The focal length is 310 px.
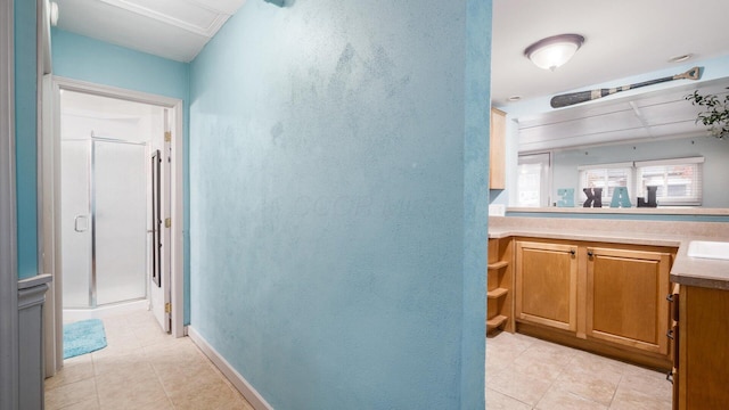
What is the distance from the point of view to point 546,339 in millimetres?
2773

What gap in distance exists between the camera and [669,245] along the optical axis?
2.09 m

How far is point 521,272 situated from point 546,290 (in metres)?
0.24

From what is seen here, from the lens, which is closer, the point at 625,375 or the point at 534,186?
the point at 625,375

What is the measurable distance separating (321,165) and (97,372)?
7.87 ft

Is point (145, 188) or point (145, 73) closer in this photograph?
point (145, 73)

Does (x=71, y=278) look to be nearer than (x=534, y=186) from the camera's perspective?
Yes

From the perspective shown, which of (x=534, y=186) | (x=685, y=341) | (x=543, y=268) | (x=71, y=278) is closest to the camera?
(x=685, y=341)

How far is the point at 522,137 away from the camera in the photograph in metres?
5.76

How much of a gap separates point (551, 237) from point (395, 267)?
7.09 feet

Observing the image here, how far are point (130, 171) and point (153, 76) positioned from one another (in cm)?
160

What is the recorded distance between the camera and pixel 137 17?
2.17m

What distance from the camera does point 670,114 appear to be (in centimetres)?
434

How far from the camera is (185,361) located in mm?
2438

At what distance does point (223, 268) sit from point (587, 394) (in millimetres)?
2563

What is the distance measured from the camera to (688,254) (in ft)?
5.22

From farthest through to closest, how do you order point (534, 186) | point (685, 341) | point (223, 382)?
1. point (534, 186)
2. point (223, 382)
3. point (685, 341)

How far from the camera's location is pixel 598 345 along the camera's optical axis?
8.22 ft

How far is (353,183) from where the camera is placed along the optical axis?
123 cm

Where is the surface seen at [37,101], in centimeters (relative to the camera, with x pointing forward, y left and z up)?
(118, 123, 39)

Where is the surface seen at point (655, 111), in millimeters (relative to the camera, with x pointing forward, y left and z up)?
(4125, -3845, 1242)

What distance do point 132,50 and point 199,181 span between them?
124 centimetres

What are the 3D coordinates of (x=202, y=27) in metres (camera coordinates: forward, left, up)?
(2.34, 1.21, 1.33)
